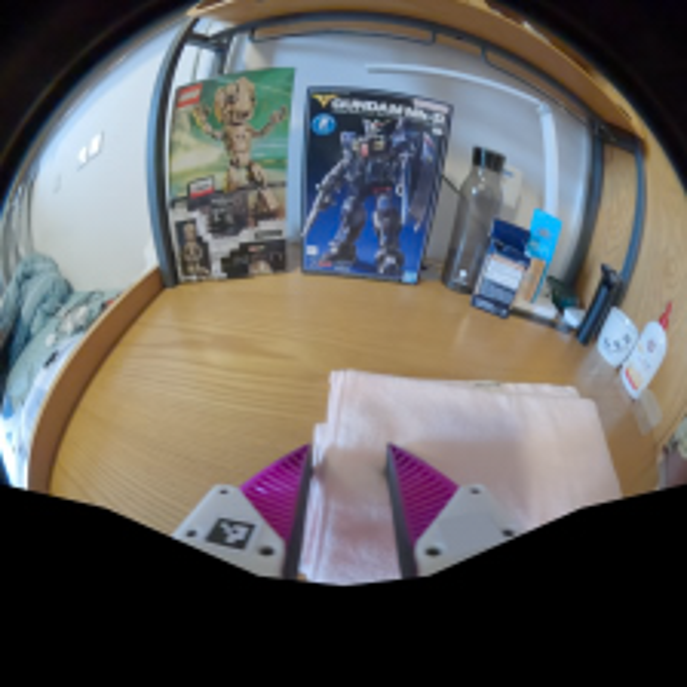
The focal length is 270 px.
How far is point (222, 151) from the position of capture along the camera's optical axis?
0.285 m

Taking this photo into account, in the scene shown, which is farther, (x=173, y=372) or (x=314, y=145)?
(x=314, y=145)

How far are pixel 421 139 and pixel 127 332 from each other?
0.490 m

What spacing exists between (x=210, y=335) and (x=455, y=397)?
0.947ft

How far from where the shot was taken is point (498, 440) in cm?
20.9

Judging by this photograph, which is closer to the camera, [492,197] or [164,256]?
[492,197]

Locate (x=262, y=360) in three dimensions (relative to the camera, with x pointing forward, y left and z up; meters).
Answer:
(0.278, 0.088, -0.019)

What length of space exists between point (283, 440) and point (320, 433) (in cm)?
3.2

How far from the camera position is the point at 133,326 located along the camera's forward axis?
0.305 metres

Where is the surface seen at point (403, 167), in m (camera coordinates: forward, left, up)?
(0.299, -0.080, 0.236)

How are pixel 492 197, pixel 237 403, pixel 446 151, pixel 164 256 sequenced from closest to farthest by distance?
pixel 237 403
pixel 446 151
pixel 492 197
pixel 164 256

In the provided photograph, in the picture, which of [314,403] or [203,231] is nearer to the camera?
[314,403]

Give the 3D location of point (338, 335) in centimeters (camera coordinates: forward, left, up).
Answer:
(31.7, 0.6, 0.8)

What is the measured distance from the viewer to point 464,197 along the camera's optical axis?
0.348 metres

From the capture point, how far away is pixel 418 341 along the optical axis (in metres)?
0.319

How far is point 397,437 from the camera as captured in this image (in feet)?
0.700

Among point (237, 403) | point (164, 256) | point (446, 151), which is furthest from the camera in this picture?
point (164, 256)

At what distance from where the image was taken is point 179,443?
193 millimetres

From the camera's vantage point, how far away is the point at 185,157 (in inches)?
10.71

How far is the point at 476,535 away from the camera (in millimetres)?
64

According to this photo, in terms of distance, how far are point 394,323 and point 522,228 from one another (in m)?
0.258

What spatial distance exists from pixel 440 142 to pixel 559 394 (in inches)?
14.32

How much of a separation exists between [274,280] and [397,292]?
0.638ft
